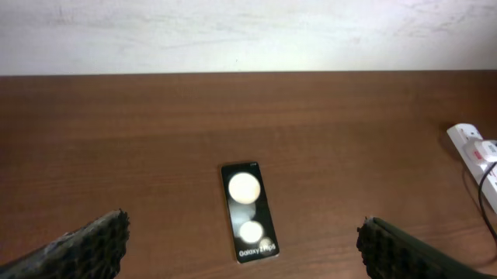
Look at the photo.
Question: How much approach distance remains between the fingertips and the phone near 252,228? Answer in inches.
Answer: 9.3

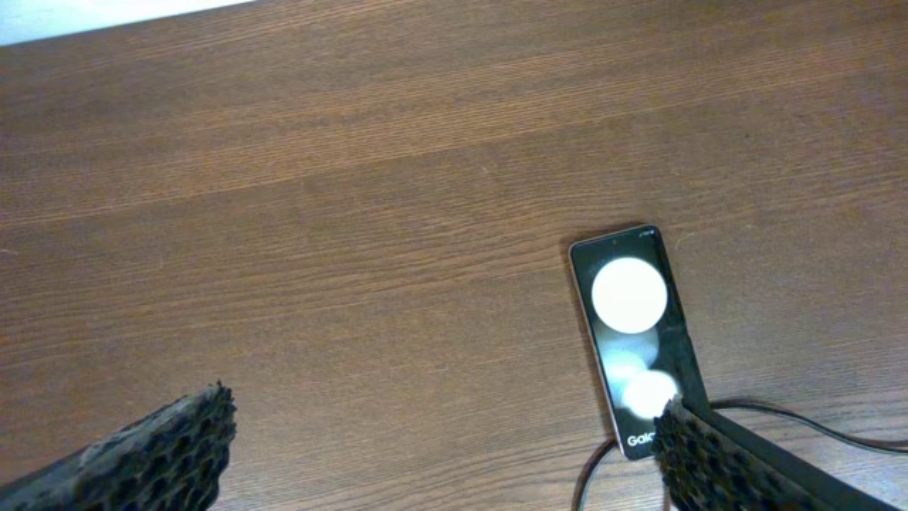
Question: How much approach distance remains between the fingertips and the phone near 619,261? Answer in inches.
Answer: 9.3

